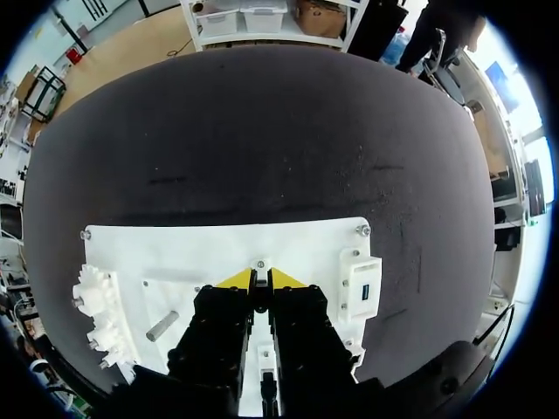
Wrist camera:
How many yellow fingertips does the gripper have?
Two yellow fingertips
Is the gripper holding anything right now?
No, the gripper doesn't appear to be holding anything.
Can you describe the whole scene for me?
A black gripper with yellow tips is over a white board on a dark, rounded tabletop. The board has white fixtures on it, including a gear-like part on the left and a block with a small blue slot on the right, along with a grey rod. Around the table is a cluttered room with shelves, boxes and a person in dark clothes at the top right.
in the picture how much farther away the point at 308,143 is than the USB socket at 364,294
In centimeters, please. Tell me briefly.
4.3cm more distance.
